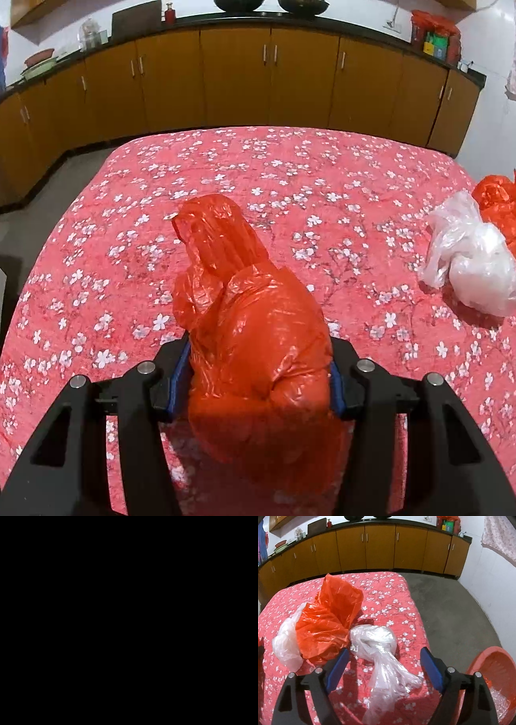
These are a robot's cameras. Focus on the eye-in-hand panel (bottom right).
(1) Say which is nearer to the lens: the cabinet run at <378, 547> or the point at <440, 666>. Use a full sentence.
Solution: From the camera's viewpoint, the closer of the cabinet run at <378, 547> and the point at <440, 666> is the point at <440, 666>.
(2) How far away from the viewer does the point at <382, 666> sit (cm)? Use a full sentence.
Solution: In this image, the depth of the point at <382, 666> is roughly 9.3 cm.
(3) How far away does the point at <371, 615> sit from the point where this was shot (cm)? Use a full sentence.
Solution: The range from the camera to the point at <371, 615> is 17.5 cm.
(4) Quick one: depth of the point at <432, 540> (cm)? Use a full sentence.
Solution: Seen from the camera, the point at <432, 540> lies at a depth of 99.9 cm.
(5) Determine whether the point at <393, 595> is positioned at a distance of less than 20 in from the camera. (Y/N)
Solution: Y
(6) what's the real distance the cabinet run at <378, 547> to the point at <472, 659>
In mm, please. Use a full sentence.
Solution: The Euclidean distance from the cabinet run at <378, 547> to the point at <472, 659> measures 1550 mm.
